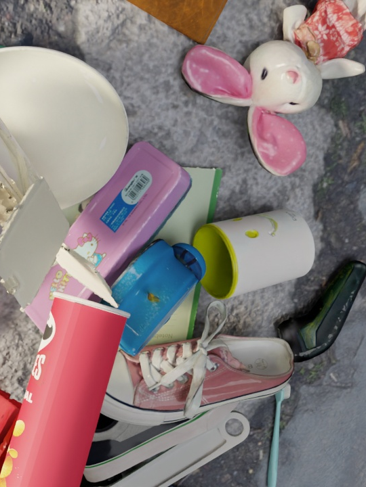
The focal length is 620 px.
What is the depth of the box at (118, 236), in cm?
63.2
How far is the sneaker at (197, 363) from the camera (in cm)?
67.9
